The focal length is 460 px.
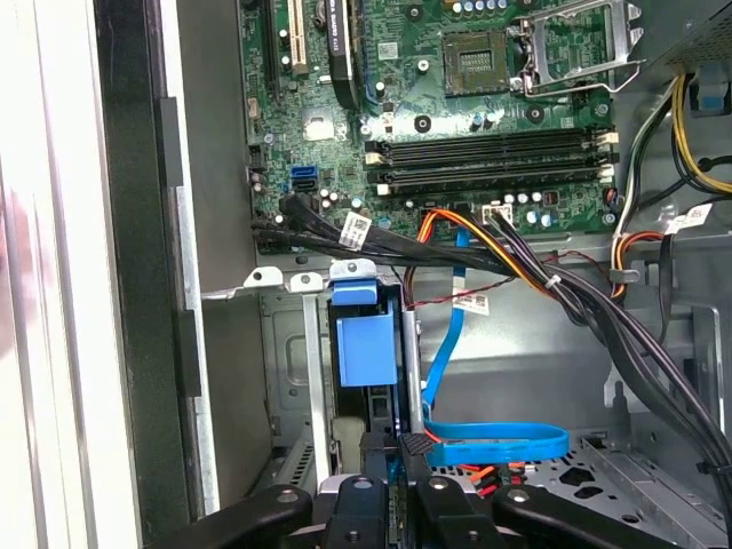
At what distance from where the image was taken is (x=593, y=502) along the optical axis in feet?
0.81

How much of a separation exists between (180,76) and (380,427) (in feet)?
0.49

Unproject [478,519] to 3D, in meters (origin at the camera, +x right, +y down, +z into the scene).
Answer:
(0.024, 0.051, 0.095)

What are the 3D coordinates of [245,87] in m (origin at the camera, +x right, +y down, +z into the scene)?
(-0.080, -0.131, 0.309)

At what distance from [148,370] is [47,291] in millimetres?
251

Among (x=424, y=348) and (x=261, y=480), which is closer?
(x=261, y=480)

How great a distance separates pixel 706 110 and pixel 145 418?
14.92 inches

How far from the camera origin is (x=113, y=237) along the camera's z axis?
0.528 feet

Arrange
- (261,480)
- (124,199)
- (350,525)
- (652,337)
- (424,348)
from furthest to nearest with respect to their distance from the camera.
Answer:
(424,348)
(261,480)
(652,337)
(124,199)
(350,525)

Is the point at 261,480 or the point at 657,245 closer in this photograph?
the point at 657,245

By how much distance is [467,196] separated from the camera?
29.9cm

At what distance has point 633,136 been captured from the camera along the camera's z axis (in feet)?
1.00

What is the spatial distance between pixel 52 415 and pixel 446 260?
324mm

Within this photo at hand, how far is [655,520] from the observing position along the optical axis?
8.68 inches

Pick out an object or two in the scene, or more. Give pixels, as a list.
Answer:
- thin blue cable (492,442)

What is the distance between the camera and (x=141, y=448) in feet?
0.52

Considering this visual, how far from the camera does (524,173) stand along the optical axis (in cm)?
29.1

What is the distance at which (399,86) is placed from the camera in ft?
1.00
